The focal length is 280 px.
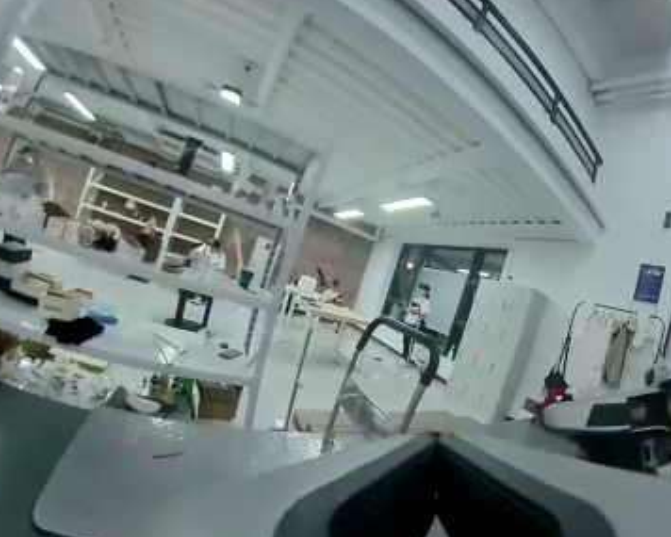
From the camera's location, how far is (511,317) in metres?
3.077

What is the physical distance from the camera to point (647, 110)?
219.5 cm

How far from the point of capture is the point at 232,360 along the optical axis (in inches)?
65.43

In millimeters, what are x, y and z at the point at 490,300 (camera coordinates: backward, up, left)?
(-3449, -427, -2087)

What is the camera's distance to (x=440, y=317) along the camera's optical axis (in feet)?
16.835

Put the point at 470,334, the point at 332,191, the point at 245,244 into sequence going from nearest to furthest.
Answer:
the point at 470,334 < the point at 332,191 < the point at 245,244

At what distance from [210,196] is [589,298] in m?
3.842

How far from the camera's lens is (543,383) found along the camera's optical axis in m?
2.728

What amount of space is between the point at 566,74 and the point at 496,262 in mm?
3121

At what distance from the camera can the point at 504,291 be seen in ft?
10.823

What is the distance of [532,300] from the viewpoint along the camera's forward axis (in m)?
2.915

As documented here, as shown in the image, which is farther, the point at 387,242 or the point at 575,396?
the point at 387,242

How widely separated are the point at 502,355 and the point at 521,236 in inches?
75.58

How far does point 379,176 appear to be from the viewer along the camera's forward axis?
4.238m

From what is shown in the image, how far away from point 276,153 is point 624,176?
13.558 ft

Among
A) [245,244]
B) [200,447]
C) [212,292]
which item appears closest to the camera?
[200,447]

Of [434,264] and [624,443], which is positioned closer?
[624,443]

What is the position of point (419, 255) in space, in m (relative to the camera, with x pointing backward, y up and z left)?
(-5.529, 0.280, -1.648)

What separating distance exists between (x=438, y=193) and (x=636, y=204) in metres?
2.782

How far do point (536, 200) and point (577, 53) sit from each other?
2351 millimetres

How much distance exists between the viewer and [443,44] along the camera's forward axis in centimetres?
155.4

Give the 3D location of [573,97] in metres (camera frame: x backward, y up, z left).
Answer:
(-2.598, 2.423, -2.917)
